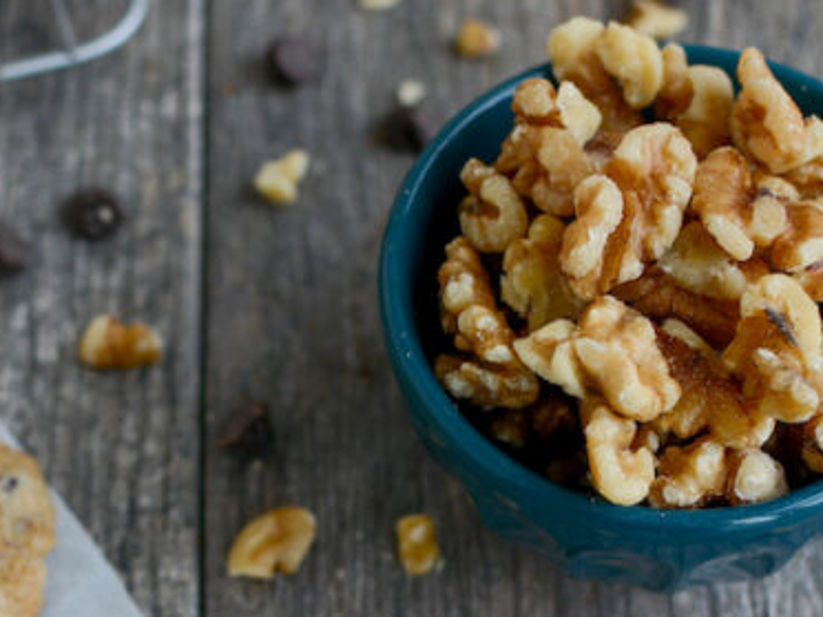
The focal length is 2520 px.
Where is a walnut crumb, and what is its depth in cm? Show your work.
Position in the image: (273, 542)
Opposite edges: (226, 569), (313, 518)
Span in the image = sqrt((313 - 226)^2 + (569 - 518)^2) = 101 px
True span: about 1.7 cm
Depth = focal length * true span / span in the image = 2520 * 1.7 / 101 = 42.4 cm
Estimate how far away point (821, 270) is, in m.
0.360
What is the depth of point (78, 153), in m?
0.464
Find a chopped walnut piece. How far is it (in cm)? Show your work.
Position in the image: (629, 211)
Opposite edges: (578, 295), (678, 131)
Span in the image = sqrt((678 - 578)^2 + (295 - 131)^2) = 192 px
True span: about 2.7 cm
Depth = focal length * true span / span in the image = 2520 * 2.7 / 192 = 35.4 cm
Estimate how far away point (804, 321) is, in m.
0.353
